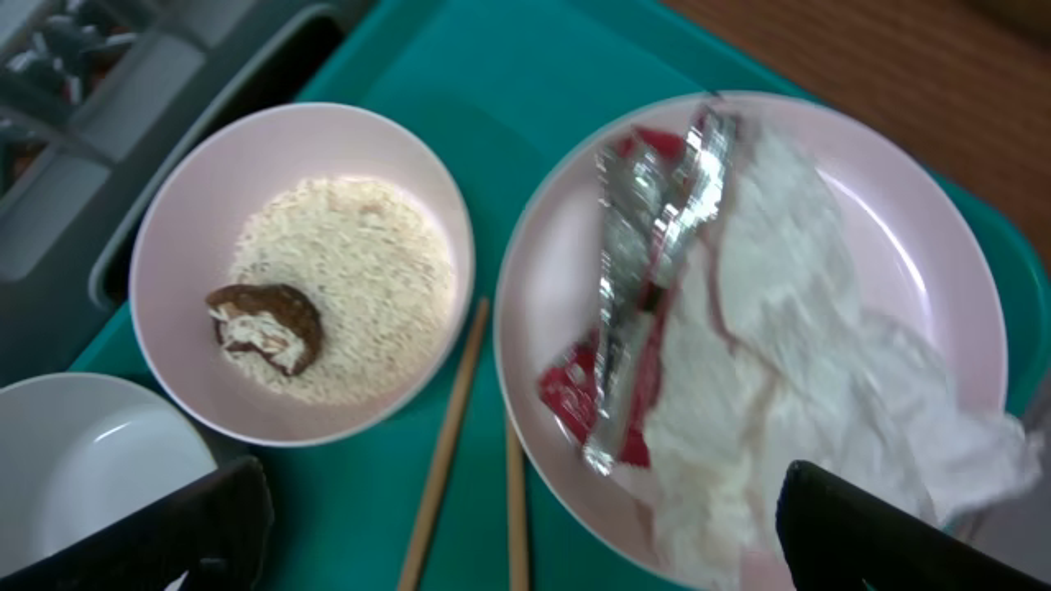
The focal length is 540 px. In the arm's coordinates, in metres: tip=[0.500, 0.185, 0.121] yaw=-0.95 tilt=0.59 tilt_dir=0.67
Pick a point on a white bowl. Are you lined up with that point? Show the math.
White bowl: pixel (173, 247)
Where the gripper would land: (530, 432)
Error right in the image ≈ -0.130 m
Error up in the image ≈ 0.066 m
Image right, in the arm's axes = (cos(yaw), sin(yaw)) = (cos(-0.95), sin(-0.95)) = (0.582, -0.813)
Image up, in the arm's axes = (-sin(yaw), cos(yaw)) = (0.813, 0.582)
Move = error right * image right + error up * image up = -0.130 * (0.582, -0.813) + 0.066 * (0.813, 0.582) = (-0.022, 0.144) m
Target = tip + move = (0.500, 0.185) + (-0.022, 0.144) = (0.478, 0.329) m
Length of the move = sqrt((-0.022)^2 + 0.144^2) = 0.146 m
Lined up (within 0.02 m)? 0.146 >= 0.02, so no
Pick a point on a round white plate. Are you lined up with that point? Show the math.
Round white plate: pixel (920, 214)
Where the gripper would land: (530, 432)
Error right in the image ≈ 0.150 m
Error up in the image ≈ 0.083 m
Image right, in the arm's axes = (cos(yaw), sin(yaw)) = (cos(-0.95), sin(-0.95)) = (0.582, -0.813)
Image up, in the arm's axes = (-sin(yaw), cos(yaw)) = (0.813, 0.582)
Move = error right * image right + error up * image up = 0.150 * (0.582, -0.813) + 0.083 * (0.813, 0.582) = (0.155, -0.074) m
Target = tip + move = (0.500, 0.185) + (0.155, -0.074) = (0.655, 0.111) m
Length of the move = sqrt(0.155^2 + (-0.074)^2) = 0.172 m
Lined up (within 0.02 m)? 0.172 >= 0.02, so no
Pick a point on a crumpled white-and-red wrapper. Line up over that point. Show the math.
Crumpled white-and-red wrapper: pixel (741, 329)
Where the gripper would land: (530, 432)
Error right in the image ≈ 0.080 m
Error up in the image ≈ 0.038 m
Image right, in the arm's axes = (cos(yaw), sin(yaw)) = (cos(-0.95), sin(-0.95)) = (0.582, -0.813)
Image up, in the arm's axes = (-sin(yaw), cos(yaw)) = (0.813, 0.582)
Move = error right * image right + error up * image up = 0.080 * (0.582, -0.813) + 0.038 * (0.813, 0.582) = (0.077, -0.043) m
Target = tip + move = (0.500, 0.185) + (0.077, -0.043) = (0.577, 0.142) m
Length of the move = sqrt(0.077^2 + (-0.043)^2) = 0.088 m
Already lined up (within 0.02 m)? 0.088 >= 0.02, so no
